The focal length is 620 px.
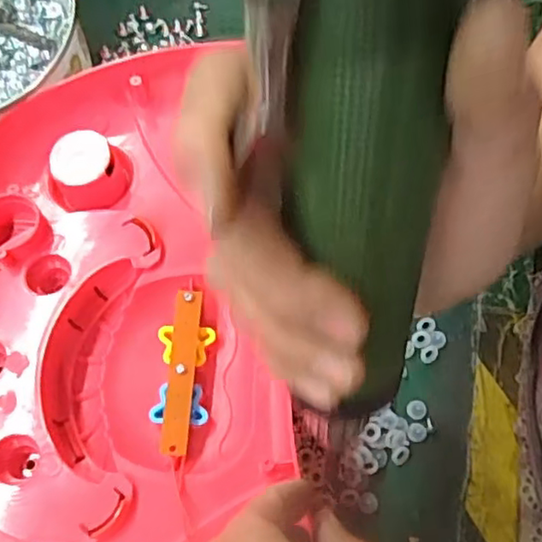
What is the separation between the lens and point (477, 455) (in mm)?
297

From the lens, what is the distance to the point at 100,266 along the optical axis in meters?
0.308

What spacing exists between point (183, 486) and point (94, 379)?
7.7 centimetres

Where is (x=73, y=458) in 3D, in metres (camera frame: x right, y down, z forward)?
(-0.093, 0.090, 0.283)

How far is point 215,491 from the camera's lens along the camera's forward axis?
0.259m

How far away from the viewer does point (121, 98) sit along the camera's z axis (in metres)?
0.355

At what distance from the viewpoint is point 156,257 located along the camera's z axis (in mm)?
311

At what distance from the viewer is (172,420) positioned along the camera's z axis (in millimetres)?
278

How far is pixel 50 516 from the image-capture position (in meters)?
0.253

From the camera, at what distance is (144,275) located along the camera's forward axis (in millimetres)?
308

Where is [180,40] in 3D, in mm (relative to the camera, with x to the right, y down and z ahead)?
(-57, -142, 424)

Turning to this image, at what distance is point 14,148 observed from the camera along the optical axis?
0.338 meters

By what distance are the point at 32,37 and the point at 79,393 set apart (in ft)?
0.713

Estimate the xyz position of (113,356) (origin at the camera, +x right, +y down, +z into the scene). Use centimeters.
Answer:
(-7.7, 4.4, 30.1)
